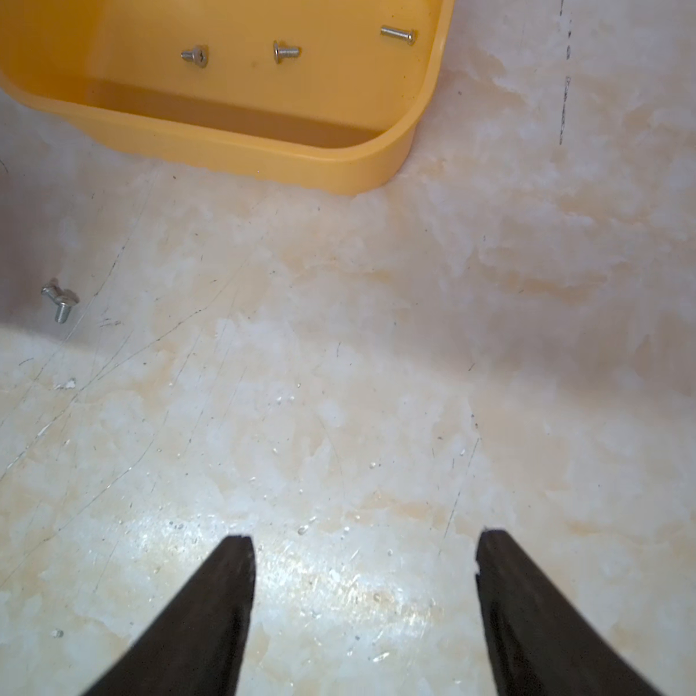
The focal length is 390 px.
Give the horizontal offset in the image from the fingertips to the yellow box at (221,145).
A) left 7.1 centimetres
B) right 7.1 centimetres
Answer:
A
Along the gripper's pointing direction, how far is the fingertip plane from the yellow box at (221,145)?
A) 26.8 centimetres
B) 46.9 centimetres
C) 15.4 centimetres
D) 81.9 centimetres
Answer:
C
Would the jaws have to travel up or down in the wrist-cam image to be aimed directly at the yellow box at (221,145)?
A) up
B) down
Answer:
A
